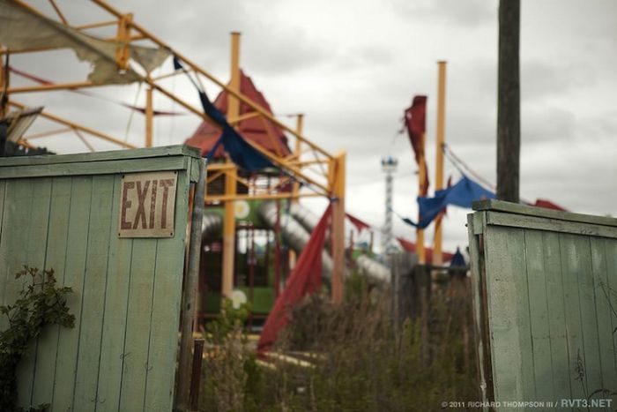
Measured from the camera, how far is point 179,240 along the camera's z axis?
351cm

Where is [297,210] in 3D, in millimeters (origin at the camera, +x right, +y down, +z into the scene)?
(-326, 130, 19453)

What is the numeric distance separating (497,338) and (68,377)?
96.5 inches

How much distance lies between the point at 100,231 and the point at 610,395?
3.50 m

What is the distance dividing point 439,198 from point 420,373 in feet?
23.3

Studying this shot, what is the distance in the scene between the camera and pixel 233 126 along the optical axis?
1238cm

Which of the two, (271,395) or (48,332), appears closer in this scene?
(48,332)

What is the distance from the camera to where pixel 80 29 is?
9.30m

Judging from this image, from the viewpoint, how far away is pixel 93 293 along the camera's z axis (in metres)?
3.74

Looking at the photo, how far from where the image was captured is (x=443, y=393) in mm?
6234

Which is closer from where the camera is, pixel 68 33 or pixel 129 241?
pixel 129 241

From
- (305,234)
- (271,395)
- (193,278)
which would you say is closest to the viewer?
(193,278)

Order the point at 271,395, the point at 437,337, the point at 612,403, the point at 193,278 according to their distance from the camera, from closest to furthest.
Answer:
the point at 193,278, the point at 612,403, the point at 271,395, the point at 437,337

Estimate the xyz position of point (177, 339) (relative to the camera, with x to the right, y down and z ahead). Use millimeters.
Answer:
(-685, 696, 3441)

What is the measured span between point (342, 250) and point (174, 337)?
10688mm

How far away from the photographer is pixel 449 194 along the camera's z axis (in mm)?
13625

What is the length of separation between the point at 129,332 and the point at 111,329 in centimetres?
13

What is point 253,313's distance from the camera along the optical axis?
19.2 meters

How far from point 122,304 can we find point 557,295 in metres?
2.70

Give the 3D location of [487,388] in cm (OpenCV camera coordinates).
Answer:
(104, 105, 380)

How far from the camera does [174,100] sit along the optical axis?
10.3m

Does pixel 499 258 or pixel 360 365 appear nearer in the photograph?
pixel 499 258

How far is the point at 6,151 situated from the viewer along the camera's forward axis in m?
4.99
